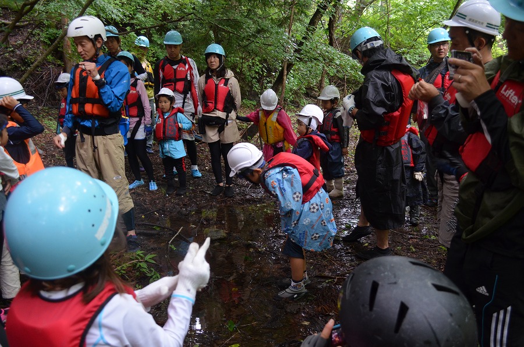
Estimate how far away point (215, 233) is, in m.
4.85
